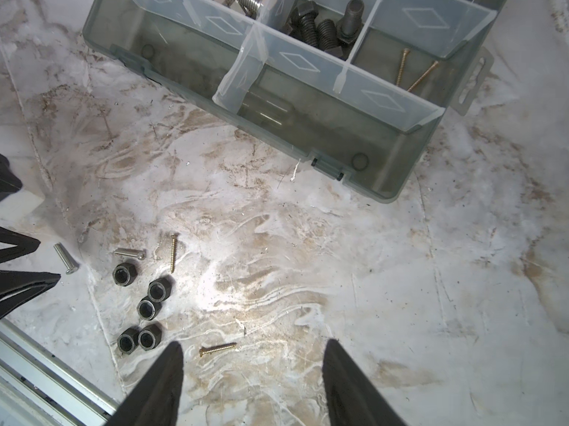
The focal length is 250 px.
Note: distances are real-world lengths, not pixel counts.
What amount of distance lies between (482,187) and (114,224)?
35.8 cm

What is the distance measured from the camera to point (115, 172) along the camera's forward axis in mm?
252

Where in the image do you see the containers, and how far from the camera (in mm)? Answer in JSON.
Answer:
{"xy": [288, 87], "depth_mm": 241}

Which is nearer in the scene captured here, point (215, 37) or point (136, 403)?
point (136, 403)

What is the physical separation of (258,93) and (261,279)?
0.564ft

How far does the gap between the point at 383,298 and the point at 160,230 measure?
9.03 inches

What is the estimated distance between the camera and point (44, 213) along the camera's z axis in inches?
10.15

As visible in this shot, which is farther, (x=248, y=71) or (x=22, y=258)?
(x=22, y=258)

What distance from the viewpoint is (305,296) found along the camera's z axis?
24.9 centimetres

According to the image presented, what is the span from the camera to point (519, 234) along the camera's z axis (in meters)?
0.239

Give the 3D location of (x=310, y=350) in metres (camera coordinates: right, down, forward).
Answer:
(0.023, 0.126, 0.250)

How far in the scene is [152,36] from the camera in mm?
243

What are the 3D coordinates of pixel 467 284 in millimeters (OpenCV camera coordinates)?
(159, 59, 242)

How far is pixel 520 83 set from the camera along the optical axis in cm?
23.5

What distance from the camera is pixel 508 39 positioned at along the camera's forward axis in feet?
0.768

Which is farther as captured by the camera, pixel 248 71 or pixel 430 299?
pixel 430 299

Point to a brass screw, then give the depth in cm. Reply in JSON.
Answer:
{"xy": [217, 348], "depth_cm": 25.1}

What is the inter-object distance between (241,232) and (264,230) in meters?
0.024

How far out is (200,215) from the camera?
0.250 meters
